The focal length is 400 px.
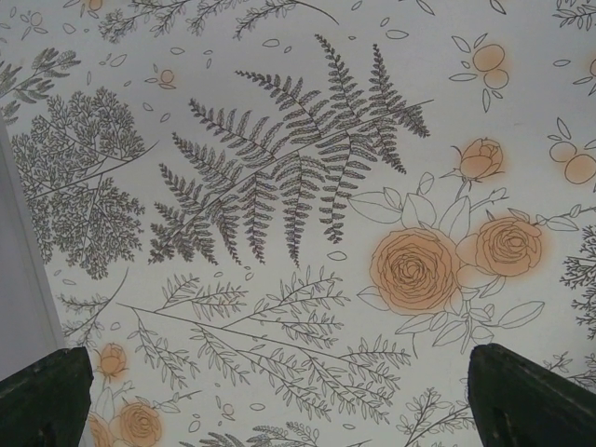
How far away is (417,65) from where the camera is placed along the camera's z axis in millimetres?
187

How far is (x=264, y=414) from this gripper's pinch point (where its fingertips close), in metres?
0.131

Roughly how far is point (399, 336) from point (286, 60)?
5.68 inches

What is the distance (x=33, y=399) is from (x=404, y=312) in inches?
6.19

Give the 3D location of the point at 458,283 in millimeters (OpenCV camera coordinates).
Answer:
(72, 27, 188)

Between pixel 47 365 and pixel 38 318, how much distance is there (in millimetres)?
231

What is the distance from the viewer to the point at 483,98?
18.2 centimetres

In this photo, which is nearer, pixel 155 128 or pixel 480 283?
pixel 480 283

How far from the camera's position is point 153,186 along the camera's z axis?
214 millimetres

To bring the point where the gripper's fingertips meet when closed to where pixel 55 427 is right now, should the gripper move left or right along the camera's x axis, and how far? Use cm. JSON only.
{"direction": "left", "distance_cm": 4.5}

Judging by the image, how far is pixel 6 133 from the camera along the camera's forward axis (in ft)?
0.758

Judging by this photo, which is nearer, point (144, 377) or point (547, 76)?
point (547, 76)

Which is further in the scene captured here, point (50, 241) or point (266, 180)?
point (50, 241)

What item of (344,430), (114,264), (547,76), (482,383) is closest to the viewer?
(482,383)

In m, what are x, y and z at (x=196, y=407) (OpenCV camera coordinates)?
(-0.055, 0.100, 0.216)

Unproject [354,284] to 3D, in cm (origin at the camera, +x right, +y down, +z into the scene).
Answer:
(2.7, 2.9, 19.7)

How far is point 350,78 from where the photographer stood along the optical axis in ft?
0.632

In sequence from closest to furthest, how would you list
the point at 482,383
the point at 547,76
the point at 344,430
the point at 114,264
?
the point at 482,383
the point at 547,76
the point at 344,430
the point at 114,264

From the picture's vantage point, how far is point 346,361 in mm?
199

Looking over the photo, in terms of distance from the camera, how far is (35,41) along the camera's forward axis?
0.736ft

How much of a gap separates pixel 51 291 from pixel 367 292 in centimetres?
18.3

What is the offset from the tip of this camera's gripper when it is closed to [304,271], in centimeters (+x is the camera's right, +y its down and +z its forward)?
(0.8, -1.0, 10.6)

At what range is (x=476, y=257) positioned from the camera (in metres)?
0.186

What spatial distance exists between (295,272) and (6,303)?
20.2 cm

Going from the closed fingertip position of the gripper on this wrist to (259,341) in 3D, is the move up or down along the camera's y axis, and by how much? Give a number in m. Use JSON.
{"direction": "down", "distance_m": 0.027}

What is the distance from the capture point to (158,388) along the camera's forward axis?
22.0 cm

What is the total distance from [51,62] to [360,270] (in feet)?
0.690
